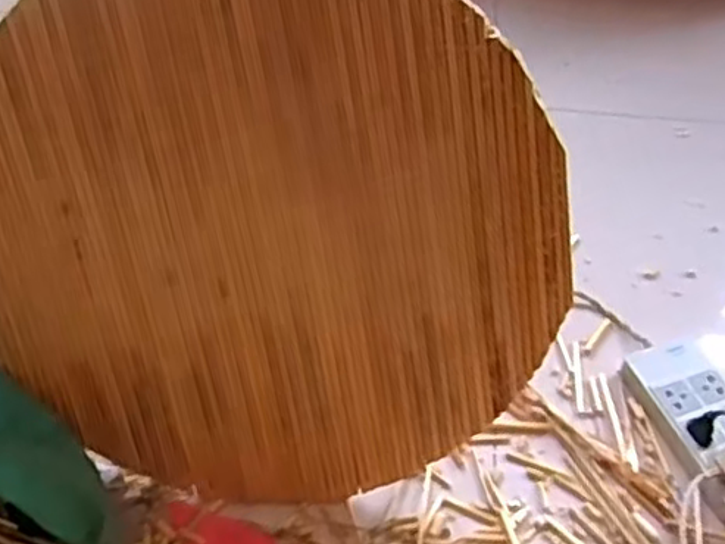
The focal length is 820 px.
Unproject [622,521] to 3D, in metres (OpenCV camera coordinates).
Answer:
(0.271, 0.258, 0.899)

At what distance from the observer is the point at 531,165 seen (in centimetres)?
70.4

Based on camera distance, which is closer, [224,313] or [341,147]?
[341,147]

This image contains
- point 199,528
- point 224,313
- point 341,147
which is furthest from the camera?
point 199,528

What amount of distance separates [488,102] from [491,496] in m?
0.45

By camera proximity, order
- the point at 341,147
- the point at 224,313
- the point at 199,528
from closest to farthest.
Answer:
the point at 341,147
the point at 224,313
the point at 199,528

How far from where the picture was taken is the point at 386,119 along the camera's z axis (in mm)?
687

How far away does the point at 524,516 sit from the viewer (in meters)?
0.90

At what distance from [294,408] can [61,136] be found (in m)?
0.35

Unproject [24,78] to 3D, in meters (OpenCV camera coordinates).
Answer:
(-0.285, -0.163, 0.674)

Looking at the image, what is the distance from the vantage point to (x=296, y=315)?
78.5 centimetres

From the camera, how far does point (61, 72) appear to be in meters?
0.67

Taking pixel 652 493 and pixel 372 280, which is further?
pixel 652 493

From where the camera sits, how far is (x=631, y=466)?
931 millimetres

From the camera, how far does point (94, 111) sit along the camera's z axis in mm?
691

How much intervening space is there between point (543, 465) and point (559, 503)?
4.4 cm

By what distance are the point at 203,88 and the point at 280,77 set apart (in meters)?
0.07

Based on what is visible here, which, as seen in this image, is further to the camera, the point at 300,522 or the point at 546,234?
the point at 300,522

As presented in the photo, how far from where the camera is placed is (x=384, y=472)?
882 mm

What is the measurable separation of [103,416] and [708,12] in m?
1.54

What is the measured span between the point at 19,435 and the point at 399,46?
482mm

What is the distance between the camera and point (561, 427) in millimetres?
967

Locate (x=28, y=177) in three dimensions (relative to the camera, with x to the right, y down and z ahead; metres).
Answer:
(-0.295, -0.084, 0.714)
